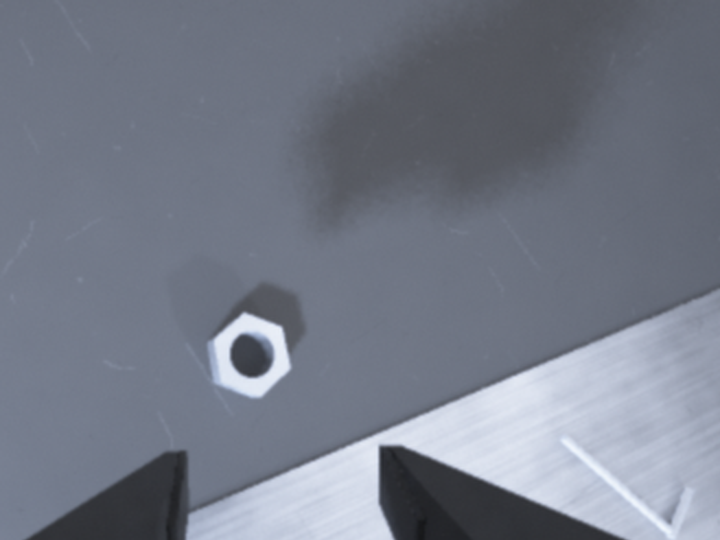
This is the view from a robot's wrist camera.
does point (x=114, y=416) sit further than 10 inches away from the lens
No.

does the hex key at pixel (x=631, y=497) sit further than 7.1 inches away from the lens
Yes.

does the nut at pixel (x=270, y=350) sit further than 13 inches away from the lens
No.

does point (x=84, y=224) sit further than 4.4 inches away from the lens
Yes.

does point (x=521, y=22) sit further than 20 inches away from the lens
No.

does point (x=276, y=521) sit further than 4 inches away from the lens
Yes.

